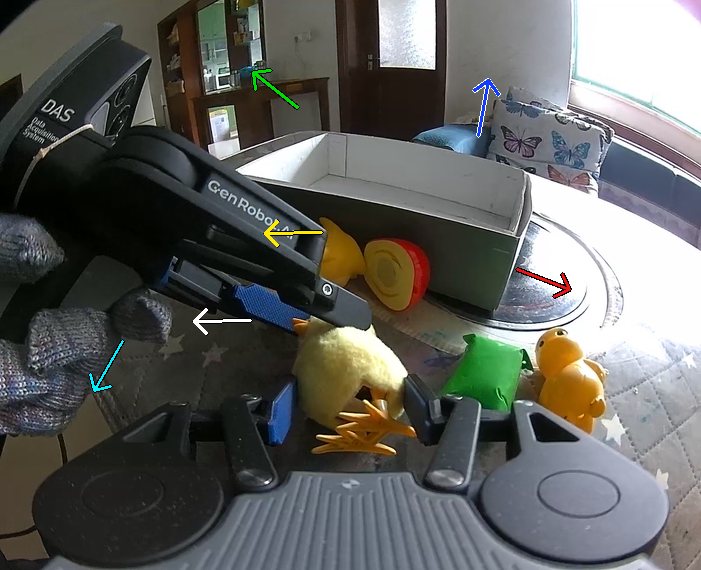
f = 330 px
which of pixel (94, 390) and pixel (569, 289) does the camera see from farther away pixel (569, 289)
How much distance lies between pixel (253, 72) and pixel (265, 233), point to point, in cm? 302.8
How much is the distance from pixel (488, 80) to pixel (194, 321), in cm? 206.0
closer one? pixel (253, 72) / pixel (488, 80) pixel (488, 80)
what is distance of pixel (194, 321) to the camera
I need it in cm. 24.8
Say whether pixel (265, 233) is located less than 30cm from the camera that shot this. Yes.
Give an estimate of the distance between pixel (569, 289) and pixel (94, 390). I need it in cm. 43.7
